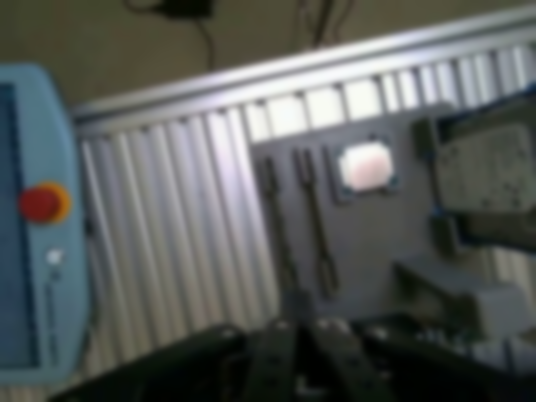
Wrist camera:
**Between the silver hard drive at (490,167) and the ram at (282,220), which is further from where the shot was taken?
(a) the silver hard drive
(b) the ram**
b

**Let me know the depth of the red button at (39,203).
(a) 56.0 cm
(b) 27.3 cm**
b

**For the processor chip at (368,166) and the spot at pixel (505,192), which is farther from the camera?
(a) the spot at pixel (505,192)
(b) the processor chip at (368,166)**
b

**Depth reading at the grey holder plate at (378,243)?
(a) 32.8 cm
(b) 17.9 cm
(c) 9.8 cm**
a

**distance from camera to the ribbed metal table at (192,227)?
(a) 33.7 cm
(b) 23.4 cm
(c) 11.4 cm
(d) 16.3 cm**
a

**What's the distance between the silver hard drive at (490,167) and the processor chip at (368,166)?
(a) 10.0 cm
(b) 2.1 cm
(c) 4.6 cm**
a

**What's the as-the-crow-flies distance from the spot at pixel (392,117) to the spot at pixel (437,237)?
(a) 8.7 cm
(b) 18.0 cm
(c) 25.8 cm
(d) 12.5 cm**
d

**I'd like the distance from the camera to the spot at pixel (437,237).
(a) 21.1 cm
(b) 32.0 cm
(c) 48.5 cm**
b

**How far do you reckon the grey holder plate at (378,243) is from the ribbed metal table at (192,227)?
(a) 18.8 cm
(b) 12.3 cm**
a

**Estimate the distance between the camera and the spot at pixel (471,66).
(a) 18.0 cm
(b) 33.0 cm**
b

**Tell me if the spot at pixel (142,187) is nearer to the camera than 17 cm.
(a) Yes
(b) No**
b

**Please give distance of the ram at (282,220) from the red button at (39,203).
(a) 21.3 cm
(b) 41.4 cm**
a

